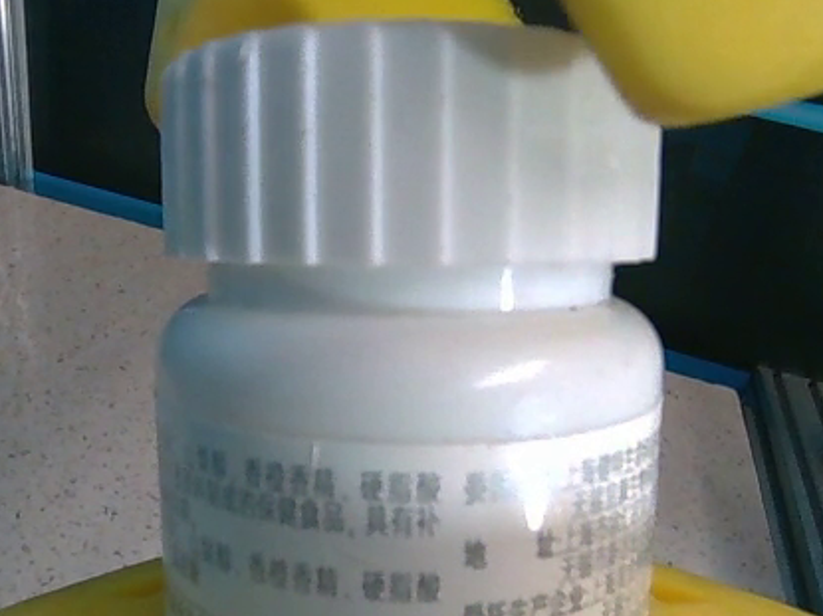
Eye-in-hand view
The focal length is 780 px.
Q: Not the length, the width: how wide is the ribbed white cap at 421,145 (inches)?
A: That'd be about 0.6 in.
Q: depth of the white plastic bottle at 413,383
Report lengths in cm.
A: It's 4.6 cm away.
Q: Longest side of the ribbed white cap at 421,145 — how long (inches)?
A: Best guess, 1.4 in.
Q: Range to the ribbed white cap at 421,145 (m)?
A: Estimated at 0.047 m.
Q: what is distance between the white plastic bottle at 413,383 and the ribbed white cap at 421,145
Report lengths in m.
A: 0.014 m
